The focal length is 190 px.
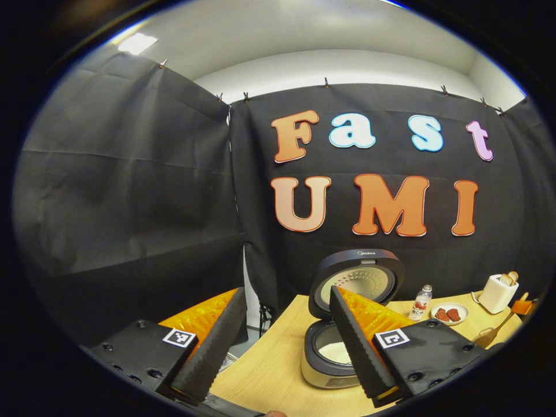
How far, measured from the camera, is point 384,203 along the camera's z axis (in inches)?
27.69

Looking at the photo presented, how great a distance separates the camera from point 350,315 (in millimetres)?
93

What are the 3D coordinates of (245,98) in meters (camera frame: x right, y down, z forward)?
(-0.205, -0.752, 0.924)

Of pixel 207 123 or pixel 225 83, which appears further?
pixel 225 83

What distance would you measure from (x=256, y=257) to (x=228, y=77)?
1.392 metres

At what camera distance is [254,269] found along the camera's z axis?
40.70 inches

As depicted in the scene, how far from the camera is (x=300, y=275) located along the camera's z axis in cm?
89.6

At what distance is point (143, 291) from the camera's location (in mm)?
466

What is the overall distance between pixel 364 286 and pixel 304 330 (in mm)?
383

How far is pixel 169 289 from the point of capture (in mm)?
572

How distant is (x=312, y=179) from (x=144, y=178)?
69.3cm

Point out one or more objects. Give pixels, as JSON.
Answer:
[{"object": "bench", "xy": [274, 370]}]

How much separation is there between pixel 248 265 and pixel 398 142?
1.101 metres

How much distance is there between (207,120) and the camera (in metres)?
0.797

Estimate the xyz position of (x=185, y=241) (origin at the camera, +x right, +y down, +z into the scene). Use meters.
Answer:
(-0.379, 0.150, 0.680)

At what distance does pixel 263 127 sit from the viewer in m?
0.893

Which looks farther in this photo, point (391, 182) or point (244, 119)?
point (244, 119)

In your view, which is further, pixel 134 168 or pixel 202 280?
pixel 202 280
